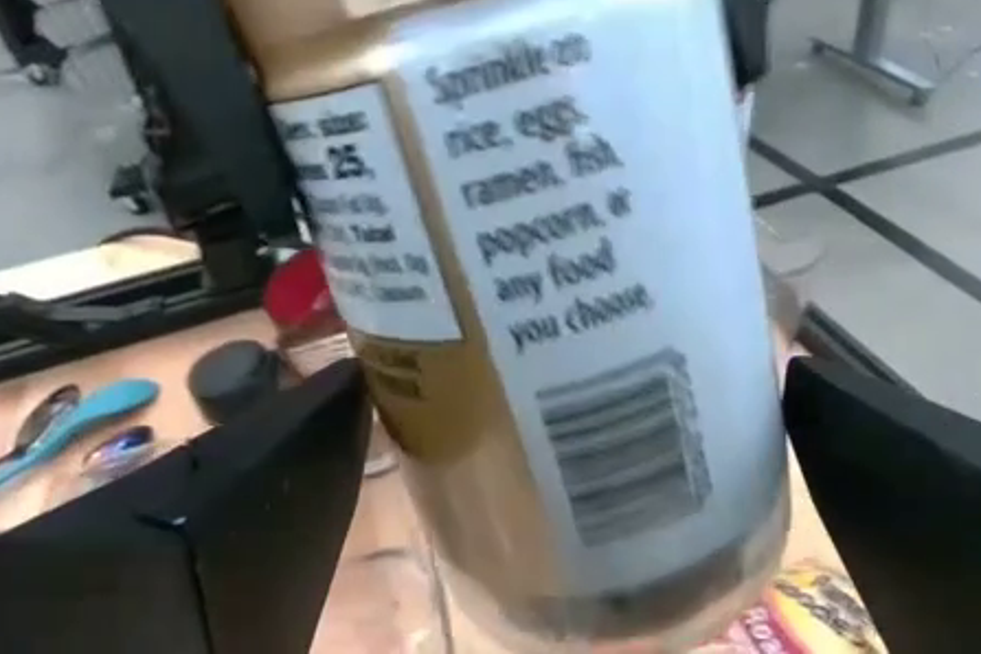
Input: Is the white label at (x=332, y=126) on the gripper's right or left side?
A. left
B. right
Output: A
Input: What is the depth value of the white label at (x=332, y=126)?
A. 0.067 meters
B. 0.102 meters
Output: A
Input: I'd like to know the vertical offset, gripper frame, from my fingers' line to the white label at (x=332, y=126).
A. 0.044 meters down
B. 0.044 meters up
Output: B
